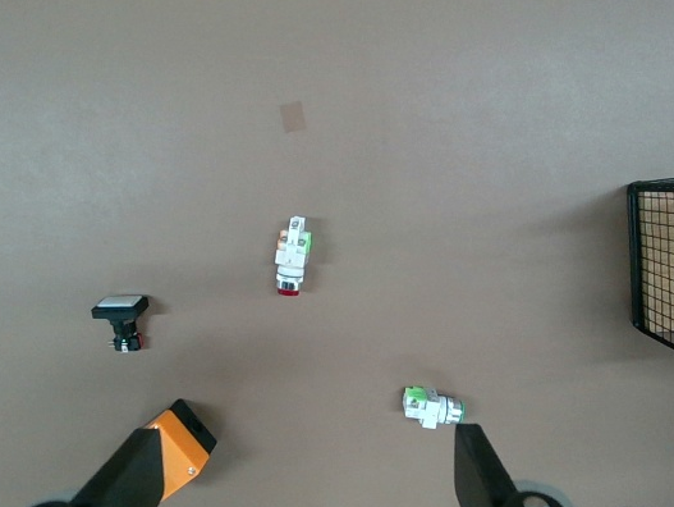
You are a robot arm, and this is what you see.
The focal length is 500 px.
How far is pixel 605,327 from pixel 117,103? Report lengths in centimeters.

58 cm

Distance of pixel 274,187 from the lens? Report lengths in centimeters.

53 cm

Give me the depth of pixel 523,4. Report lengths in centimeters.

49 cm

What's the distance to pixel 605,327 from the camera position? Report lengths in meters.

0.53 m

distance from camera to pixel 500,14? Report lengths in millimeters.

491 mm

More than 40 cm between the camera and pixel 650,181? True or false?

true

